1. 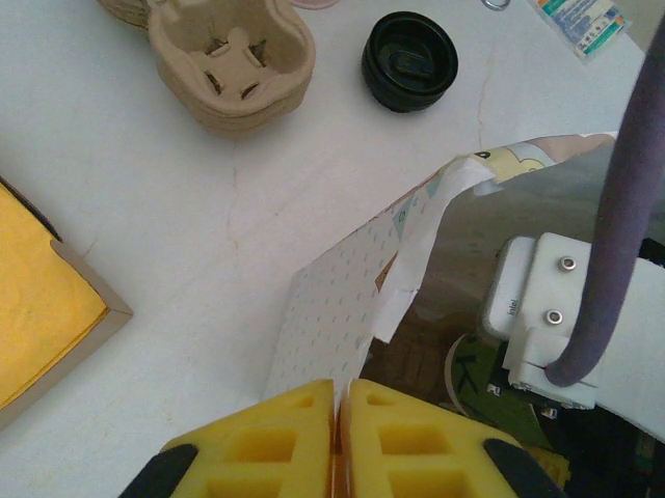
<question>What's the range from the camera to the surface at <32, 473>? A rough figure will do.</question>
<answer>Around 28 cm.</answer>
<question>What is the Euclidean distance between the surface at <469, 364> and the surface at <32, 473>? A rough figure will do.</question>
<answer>Around 30 cm.</answer>
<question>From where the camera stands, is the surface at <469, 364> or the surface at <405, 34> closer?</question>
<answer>The surface at <469, 364>.</answer>
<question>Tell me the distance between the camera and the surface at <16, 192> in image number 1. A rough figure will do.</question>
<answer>Around 29 cm.</answer>
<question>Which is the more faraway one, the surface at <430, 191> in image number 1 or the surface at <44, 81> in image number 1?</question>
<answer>The surface at <44, 81> in image number 1.</answer>
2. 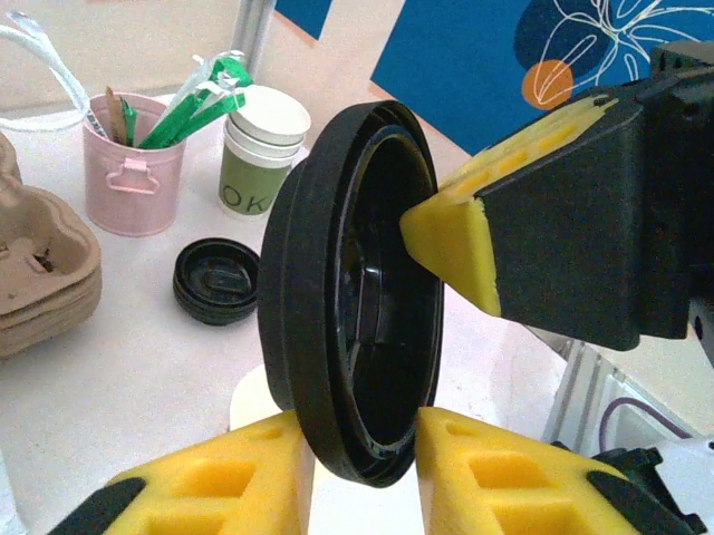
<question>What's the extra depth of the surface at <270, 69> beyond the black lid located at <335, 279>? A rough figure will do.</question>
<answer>Around 70 cm.</answer>
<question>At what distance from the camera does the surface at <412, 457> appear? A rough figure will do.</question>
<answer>Around 11 cm.</answer>
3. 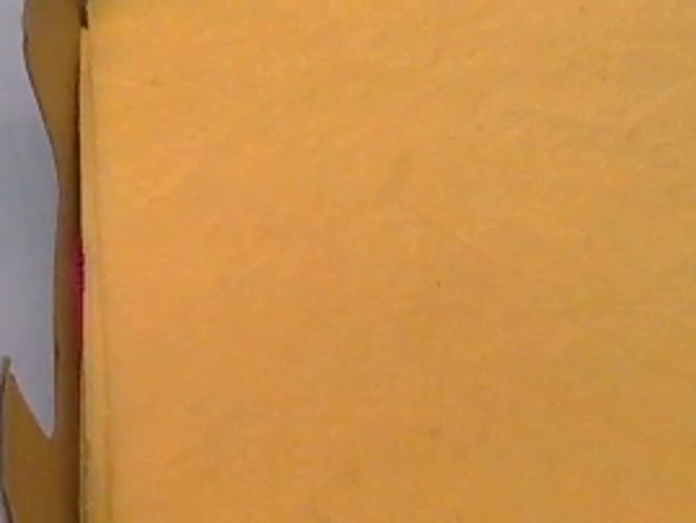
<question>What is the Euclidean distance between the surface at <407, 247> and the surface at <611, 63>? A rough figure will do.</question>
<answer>Around 8 cm.</answer>
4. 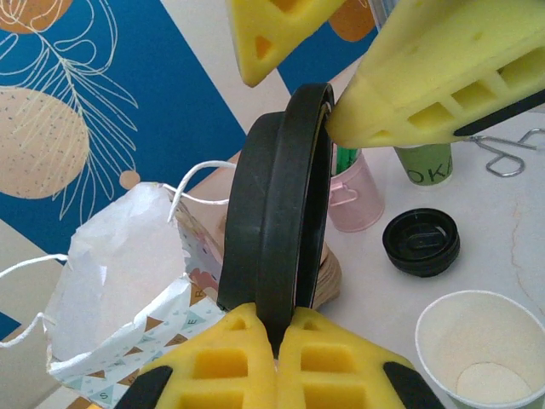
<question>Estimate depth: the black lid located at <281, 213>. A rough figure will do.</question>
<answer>Around 7 cm.</answer>
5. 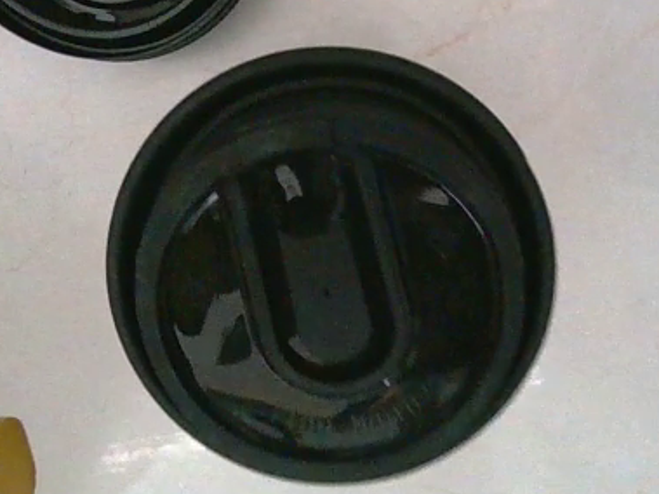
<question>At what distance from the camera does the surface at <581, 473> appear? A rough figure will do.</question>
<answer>Around 27 cm.</answer>
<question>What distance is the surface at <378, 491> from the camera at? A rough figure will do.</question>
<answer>Around 27 cm.</answer>
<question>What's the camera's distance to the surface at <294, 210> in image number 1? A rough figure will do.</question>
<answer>Around 36 cm.</answer>
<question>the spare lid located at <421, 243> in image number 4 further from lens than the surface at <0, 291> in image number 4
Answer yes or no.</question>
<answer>No.</answer>
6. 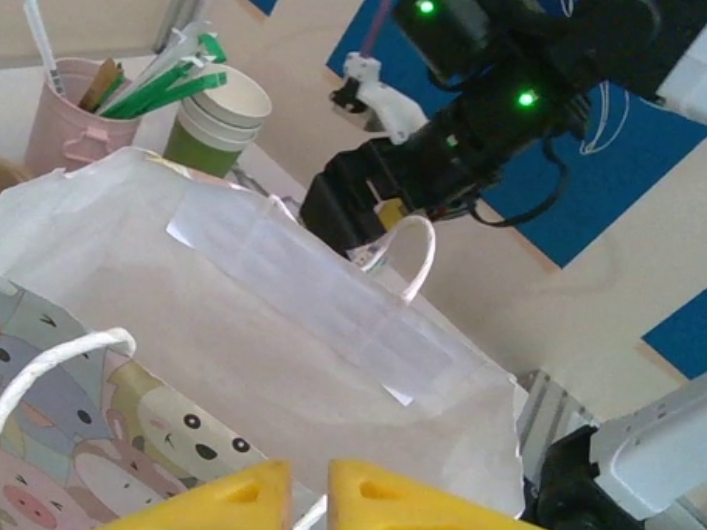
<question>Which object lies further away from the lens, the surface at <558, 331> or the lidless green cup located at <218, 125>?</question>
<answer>The surface at <558, 331>.</answer>
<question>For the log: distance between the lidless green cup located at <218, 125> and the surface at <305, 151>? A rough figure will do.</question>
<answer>Around 32 cm.</answer>
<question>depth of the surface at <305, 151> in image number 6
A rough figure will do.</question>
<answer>Around 90 cm.</answer>
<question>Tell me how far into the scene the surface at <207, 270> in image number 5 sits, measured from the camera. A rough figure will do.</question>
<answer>Around 13 cm.</answer>
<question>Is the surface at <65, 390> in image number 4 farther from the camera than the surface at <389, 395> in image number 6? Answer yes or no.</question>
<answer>Yes.</answer>
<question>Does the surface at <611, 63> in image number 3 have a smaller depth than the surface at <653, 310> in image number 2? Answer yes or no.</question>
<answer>No.</answer>
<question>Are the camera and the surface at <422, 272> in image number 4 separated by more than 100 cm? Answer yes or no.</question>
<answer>No.</answer>
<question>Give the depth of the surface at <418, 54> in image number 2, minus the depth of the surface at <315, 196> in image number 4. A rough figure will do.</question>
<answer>48 cm.</answer>
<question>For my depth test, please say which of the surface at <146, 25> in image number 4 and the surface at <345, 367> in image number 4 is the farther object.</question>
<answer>The surface at <146, 25> in image number 4.</answer>
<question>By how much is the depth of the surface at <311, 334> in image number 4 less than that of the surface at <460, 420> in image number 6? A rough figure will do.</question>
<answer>23 cm.</answer>
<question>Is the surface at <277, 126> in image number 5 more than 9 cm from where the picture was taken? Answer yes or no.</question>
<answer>Yes.</answer>
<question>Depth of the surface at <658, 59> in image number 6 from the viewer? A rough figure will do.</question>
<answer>Around 35 cm.</answer>
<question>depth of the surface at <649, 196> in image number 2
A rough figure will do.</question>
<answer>Around 10 cm.</answer>
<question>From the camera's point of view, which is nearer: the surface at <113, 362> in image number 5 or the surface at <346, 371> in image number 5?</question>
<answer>The surface at <346, 371> in image number 5.</answer>
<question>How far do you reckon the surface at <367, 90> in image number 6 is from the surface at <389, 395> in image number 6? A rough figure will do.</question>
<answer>Around 24 cm.</answer>
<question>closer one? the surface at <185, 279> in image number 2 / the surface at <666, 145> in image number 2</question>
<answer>The surface at <666, 145> in image number 2.</answer>
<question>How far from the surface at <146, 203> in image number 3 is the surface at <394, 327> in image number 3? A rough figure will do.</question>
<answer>Around 6 cm.</answer>
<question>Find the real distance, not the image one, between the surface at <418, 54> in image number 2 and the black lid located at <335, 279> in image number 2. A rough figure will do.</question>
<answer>Around 64 cm.</answer>
